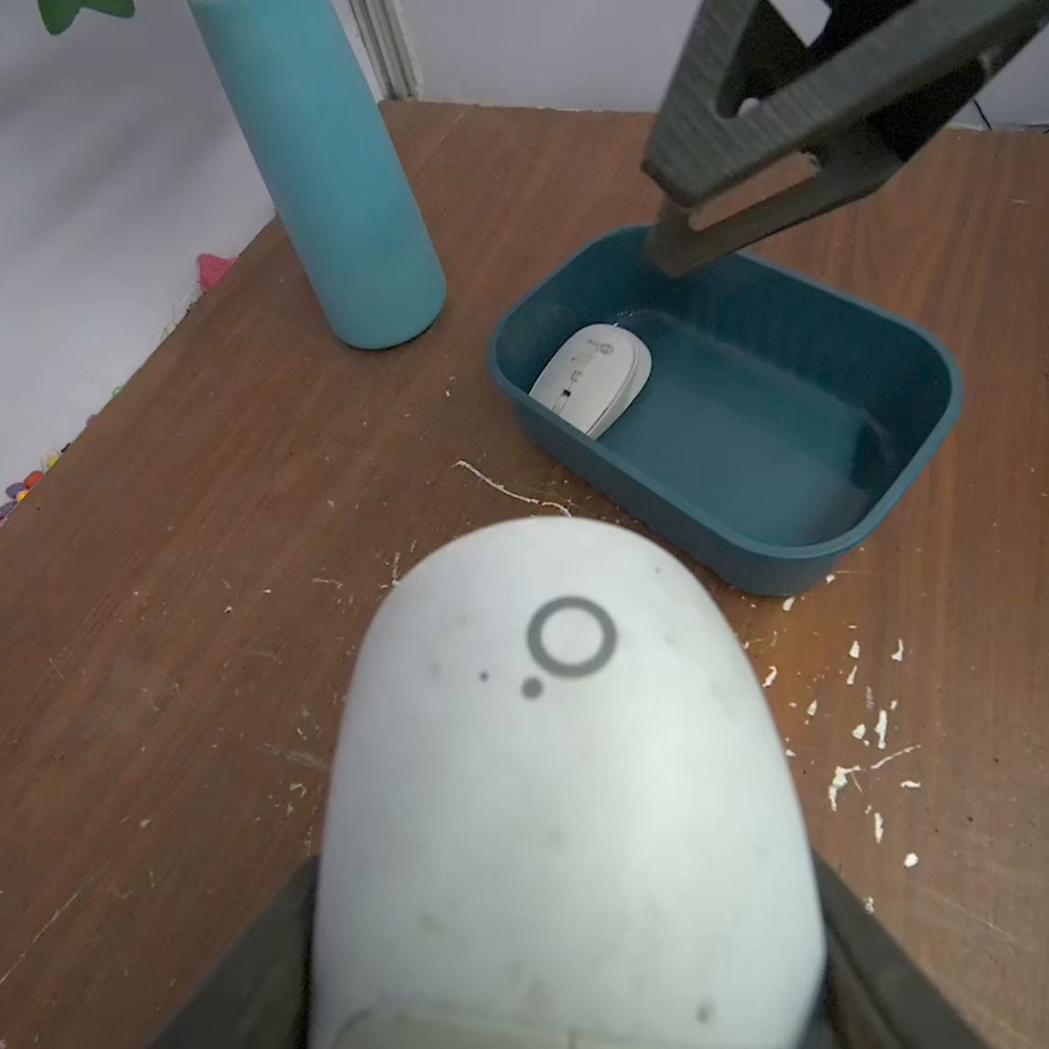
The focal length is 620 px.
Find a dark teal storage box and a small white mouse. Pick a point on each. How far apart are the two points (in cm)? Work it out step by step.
Dark teal storage box: at (926, 389), depth ≈ 33.5 cm
Small white mouse: at (593, 377), depth ≈ 39.8 cm
Gap in the image plane ≈ 17.5 cm
Depth gap = 39.8 − 33.5 = 6.3 cm
Straight-line distance = √(gap in the image plane² + depth gap²) = √(17.5² + 6.3²) = 18.6 cm
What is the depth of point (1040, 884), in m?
0.257
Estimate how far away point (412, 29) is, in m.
0.685
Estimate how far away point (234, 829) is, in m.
0.323
